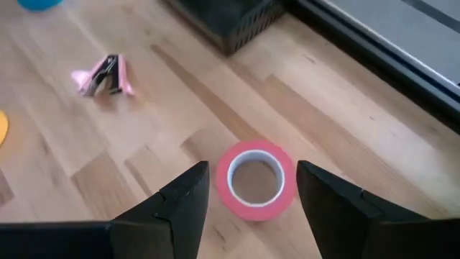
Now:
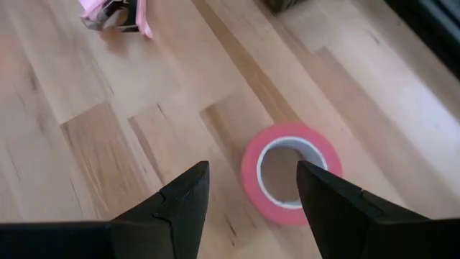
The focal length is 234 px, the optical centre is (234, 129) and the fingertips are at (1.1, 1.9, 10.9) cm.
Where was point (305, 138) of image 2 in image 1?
[265, 149]
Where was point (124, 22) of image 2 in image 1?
[110, 86]
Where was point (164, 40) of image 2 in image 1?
[144, 94]
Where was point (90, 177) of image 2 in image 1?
[100, 215]
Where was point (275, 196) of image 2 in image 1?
[248, 200]
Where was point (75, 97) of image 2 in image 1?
[79, 153]
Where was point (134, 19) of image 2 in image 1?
[117, 83]
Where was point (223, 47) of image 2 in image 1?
[191, 91]
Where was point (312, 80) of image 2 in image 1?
[265, 102]
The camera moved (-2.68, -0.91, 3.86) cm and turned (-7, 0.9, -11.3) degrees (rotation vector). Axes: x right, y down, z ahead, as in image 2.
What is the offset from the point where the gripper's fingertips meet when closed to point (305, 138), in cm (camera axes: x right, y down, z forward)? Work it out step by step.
In image 1: (265, 149)
Lens distortion: small
Corrected for the turn = (265, 149) rotated by (7, -0.9, 11.3) degrees = (259, 126)
Disparity in x = 259 − 305 = -46 px
Pixels from centre = 259 − 234 = 25 px
Depth = (focal length × move right − pixels from centre × move ahead) / disparity = (234 × (-2.68) − 25 × 3.86) / (-46) = (-627.12 − 96.5) / (-46) = -723.62 / (-46) = 15.7 cm
Right of the camera = (x − centre x) × depth / focal length = (305 − 234) × 15.7 / 234 = 4.8 cm
Down from the camera = (y − centre y) × depth / focal length = (138 − 129) × 15.7 / 234 = 0.6 cm
From the fingertips = (right, down, depth) − fingertips = (4.8, 0.6, 15.7) − (1.1, 1.9, 10.9) = (3.7, -1.3, 4.8) cm
Between the fingers? no
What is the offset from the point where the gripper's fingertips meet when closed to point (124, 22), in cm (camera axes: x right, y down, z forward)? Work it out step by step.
In image 1: (110, 86)
Lens distortion: small
Corrected for the turn = (110, 86) rotated by (7, -0.9, 11.3) degrees = (115, 30)
Disparity in x = 115 − 124 = -9 px, too small to triangulate
Depth by eye ≈ 17.8 cm
Right of the camera = (x − centre x) × depth / focal length = (124 − 234) × 17.8 / 234 = -8.4 cm
Down from the camera = (y − centre y) × depth / focal length = (22 − 129) × 17.8 / 234 = -8.1 cm
From the fingertips = (right, down, depth) − fingertips = (-8.4, -8.1, 17.8) − (1.1, 1.9, 10.9) = (-9.5, -10.0, 6.9) cm
Between the fingers? no
